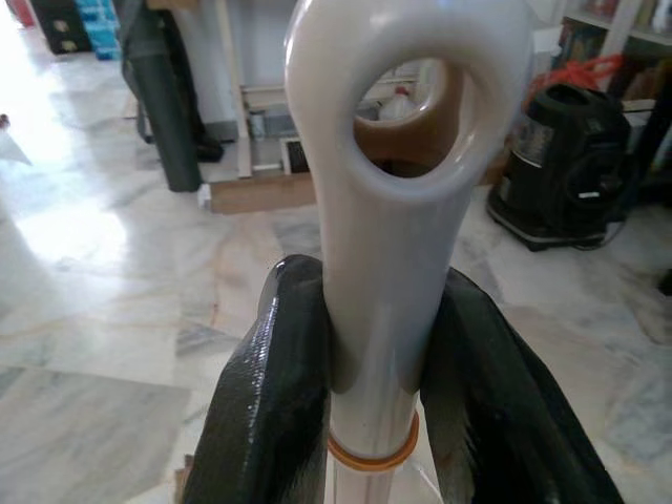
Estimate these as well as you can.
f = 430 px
**i need the depth for the spot at (221, 310)
No need to be exact.**
107 centimetres

**Which of the two, the spot at (67, 264) or the broom handle @ (403, 158), is further from the camera?**
The spot at (67, 264)

**distance camera the spot at (186, 279)
No need to be exact.**
115 centimetres

**How far is the spot at (597, 365) from where the picture was taken? No need to be exact.**
92 centimetres

**distance from camera to the spot at (56, 332)? No need to be exact.**
102 centimetres

**50 centimetres — is the spot at (81, 315) closer than that to the camera? Write 1 for yes and 0 for no.**
0

**what depth is the spot at (4, 313) at
No need to be exact.**
107 centimetres

